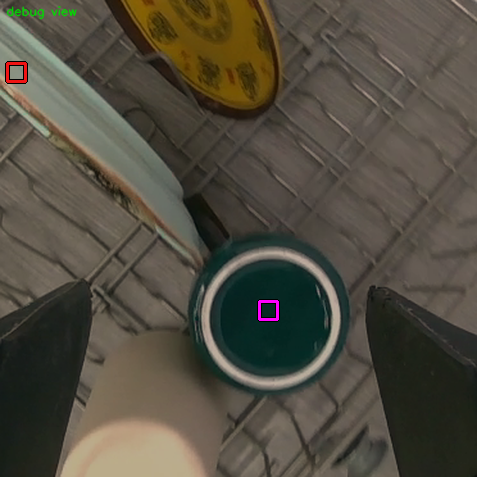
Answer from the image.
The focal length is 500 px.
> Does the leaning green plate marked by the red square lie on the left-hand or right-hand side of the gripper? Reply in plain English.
left
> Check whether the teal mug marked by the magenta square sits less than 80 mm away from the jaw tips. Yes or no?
no
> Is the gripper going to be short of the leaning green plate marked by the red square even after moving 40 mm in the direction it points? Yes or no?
yes
